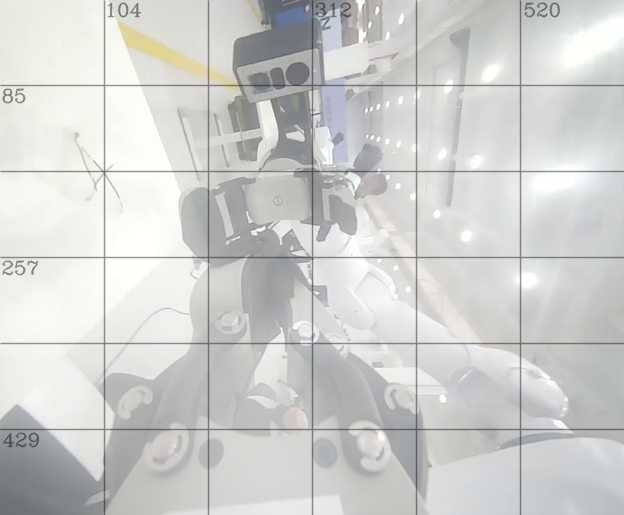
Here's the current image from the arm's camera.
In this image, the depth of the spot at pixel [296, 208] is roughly 9.2 in.
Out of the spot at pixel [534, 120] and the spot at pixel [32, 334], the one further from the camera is the spot at pixel [534, 120].
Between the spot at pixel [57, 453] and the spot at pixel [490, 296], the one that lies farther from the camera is the spot at pixel [490, 296].
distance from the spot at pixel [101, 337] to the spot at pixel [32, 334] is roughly 37.6 in
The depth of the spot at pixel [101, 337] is 37.8 in.
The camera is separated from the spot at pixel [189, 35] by 79.4 in.
